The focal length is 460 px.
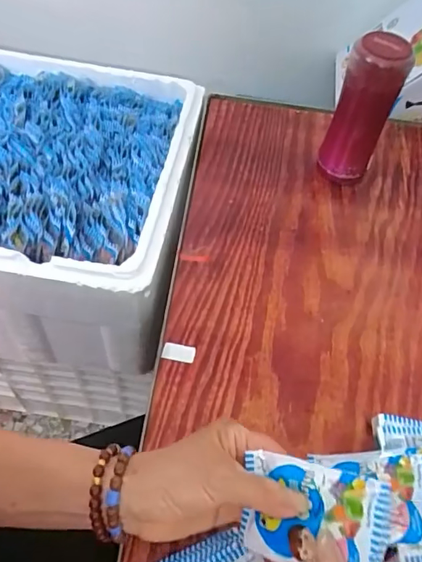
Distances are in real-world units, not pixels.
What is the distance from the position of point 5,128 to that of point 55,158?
0.098 meters

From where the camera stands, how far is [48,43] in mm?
957

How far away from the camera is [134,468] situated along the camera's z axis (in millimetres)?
329

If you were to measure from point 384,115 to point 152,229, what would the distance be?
0.307 m

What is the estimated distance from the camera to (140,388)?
847 mm

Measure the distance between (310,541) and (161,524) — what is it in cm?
10.0

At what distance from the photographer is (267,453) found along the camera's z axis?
1.097 feet

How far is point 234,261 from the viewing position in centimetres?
54.3

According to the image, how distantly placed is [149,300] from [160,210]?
0.366ft

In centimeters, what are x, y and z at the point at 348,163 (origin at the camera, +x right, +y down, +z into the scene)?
(18.1, -15.6, 60.0)

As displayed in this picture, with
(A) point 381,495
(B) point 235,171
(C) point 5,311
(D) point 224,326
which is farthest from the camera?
(B) point 235,171

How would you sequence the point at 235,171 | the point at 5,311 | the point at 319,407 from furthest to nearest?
1. the point at 235,171
2. the point at 5,311
3. the point at 319,407

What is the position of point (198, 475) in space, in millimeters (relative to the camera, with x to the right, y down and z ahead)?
(-8, 130, 320)

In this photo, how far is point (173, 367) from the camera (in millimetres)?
468

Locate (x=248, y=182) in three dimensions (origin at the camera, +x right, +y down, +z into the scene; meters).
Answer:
(0.051, -0.134, 0.620)

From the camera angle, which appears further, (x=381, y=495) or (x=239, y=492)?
(x=239, y=492)

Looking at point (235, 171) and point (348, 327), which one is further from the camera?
point (235, 171)

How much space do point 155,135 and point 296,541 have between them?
52.8cm

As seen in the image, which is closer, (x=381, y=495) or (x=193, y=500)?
(x=381, y=495)

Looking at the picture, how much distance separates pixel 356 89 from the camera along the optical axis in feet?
1.709

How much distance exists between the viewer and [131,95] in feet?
2.395

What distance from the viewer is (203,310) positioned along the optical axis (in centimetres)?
50.5

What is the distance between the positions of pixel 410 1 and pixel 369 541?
81.7 cm
